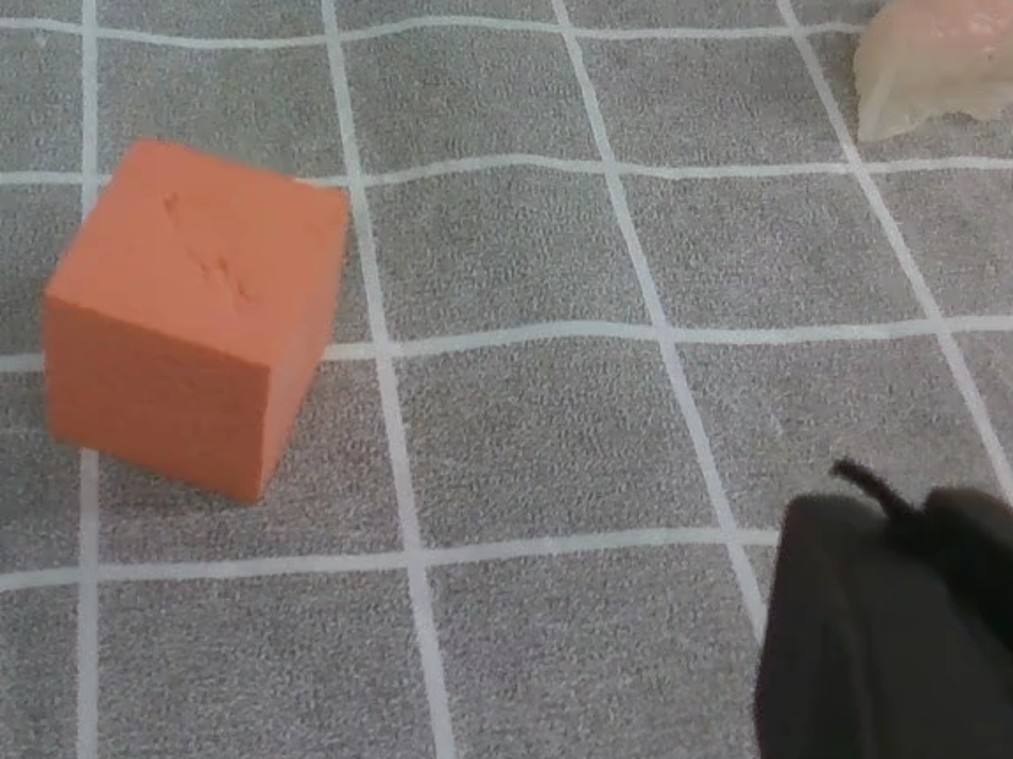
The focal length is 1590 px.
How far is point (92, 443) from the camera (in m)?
0.24
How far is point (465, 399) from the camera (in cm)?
25.6
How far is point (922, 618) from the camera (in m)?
0.10
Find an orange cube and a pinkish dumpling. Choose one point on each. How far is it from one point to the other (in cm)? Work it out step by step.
Orange cube: at (196, 316), depth ≈ 21.8 cm
Pinkish dumpling: at (959, 57), depth ≈ 32.0 cm
Offset in the image plane ≈ 15.4 cm
Depth offset = 32.0 - 21.8 = 10.2 cm
Straight-line distance = √(offset in the image plane² + depth offset²) = √(15.4² + 10.2²) = 18.5 cm
